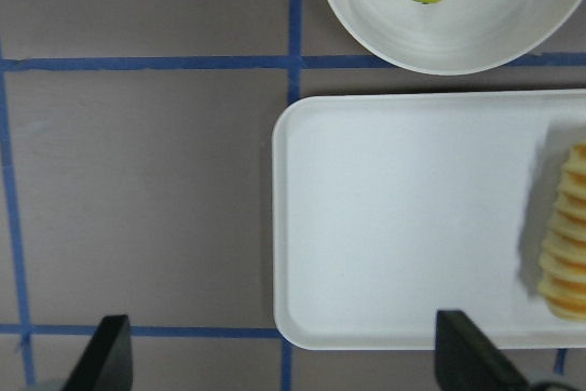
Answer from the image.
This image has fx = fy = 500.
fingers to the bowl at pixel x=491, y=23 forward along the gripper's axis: 22.9 cm
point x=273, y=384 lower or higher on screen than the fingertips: lower
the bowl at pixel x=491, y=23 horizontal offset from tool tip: 17.3 cm to the right
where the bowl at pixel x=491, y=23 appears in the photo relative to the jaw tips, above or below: above
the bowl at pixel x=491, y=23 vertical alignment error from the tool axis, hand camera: 12.2 cm up
